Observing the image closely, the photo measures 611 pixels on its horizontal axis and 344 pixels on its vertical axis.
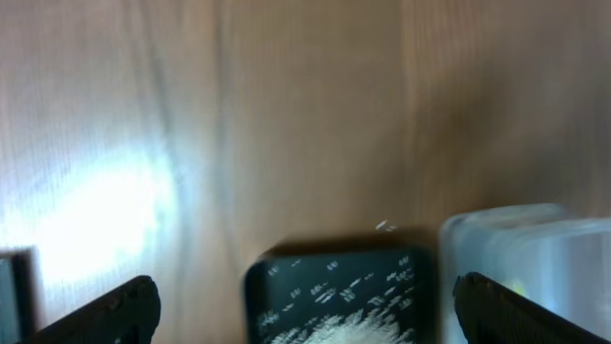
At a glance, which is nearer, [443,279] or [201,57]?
[201,57]

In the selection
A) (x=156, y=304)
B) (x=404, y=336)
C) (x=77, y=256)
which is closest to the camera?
(x=156, y=304)

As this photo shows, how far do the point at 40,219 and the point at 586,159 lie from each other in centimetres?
58.8

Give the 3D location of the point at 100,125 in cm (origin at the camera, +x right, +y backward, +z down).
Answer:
(-19.9, -31.8, -4.5)

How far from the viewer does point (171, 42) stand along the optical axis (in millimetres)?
320

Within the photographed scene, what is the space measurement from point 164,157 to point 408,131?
0.252 metres

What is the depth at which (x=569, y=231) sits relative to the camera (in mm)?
288

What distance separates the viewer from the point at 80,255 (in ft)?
1.059

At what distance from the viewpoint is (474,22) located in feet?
1.159

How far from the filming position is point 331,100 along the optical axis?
1.118 feet

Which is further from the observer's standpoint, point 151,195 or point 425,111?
point 425,111

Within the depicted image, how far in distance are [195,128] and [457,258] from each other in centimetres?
30.9

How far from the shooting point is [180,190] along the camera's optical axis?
0.329 metres

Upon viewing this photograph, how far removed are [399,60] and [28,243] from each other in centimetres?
41.4

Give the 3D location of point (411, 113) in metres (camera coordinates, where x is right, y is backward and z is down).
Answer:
(0.113, -0.352, -0.063)

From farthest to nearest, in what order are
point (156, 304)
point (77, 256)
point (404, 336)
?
point (404, 336), point (77, 256), point (156, 304)

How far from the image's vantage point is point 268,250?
1.124 feet

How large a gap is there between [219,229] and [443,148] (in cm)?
25.3

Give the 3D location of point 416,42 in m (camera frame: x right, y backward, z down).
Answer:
(0.117, -0.347, -0.137)

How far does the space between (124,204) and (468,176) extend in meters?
0.362

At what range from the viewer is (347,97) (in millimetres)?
343

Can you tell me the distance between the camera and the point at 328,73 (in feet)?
1.112
